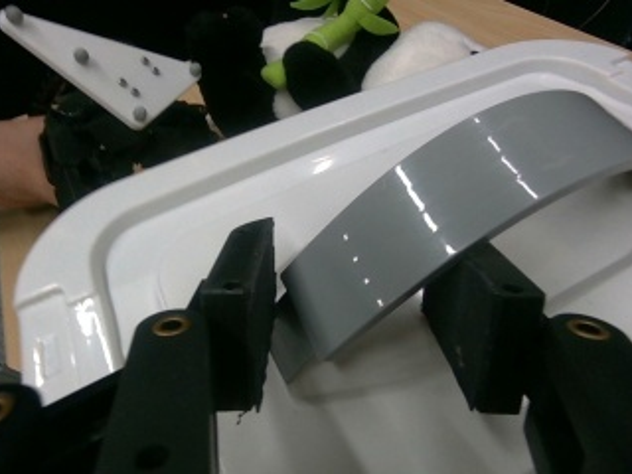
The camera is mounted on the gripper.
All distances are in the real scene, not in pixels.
- Euclidean distance the spot at pixel (423, 66) to the spot at pixel (214, 72): 5 inches
- distance from camera to the spot at pixel (526, 36): 19 inches
- far object the spot at pixel (214, 72) vs the spot at pixel (453, 301): the spot at pixel (214, 72)
